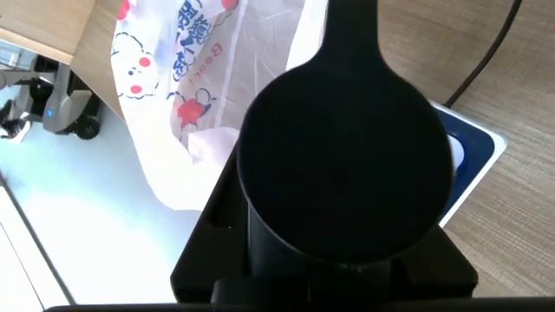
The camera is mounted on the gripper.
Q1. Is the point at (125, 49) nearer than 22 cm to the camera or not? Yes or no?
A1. no

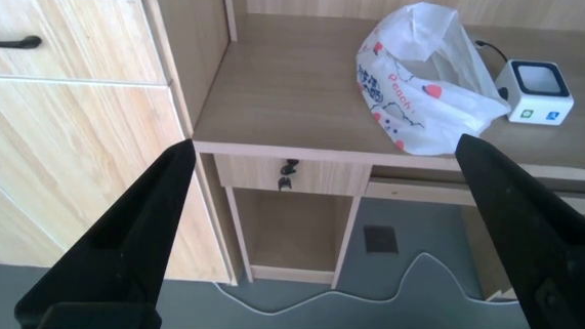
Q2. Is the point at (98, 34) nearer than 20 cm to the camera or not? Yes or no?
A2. no

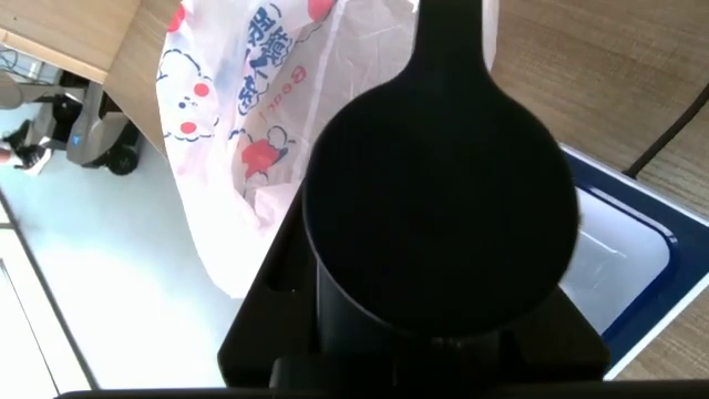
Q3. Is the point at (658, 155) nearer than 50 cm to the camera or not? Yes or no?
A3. yes

